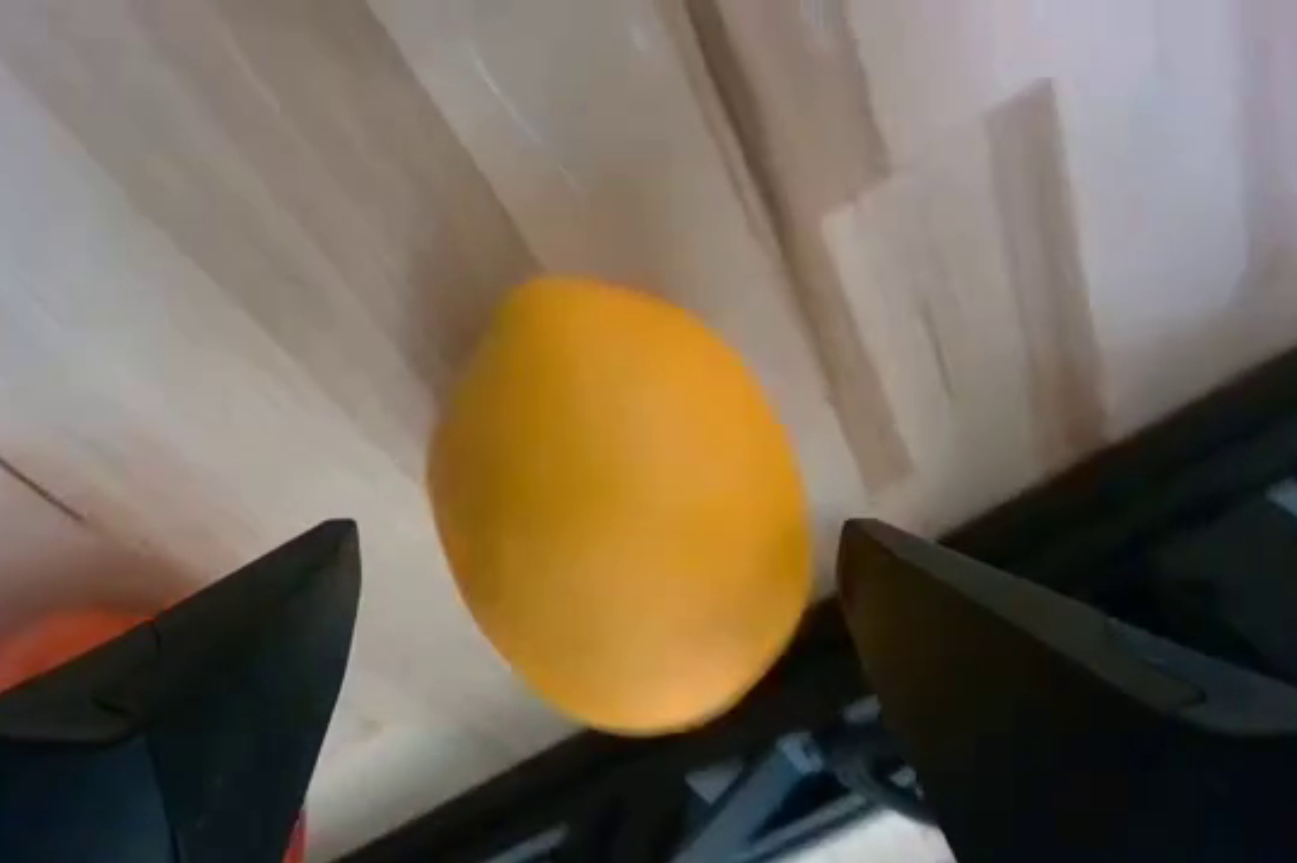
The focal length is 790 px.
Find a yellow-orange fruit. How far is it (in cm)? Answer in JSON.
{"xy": [618, 497], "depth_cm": 10.2}
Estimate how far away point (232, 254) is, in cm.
12.1
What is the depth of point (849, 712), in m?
0.179
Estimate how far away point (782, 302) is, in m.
0.143
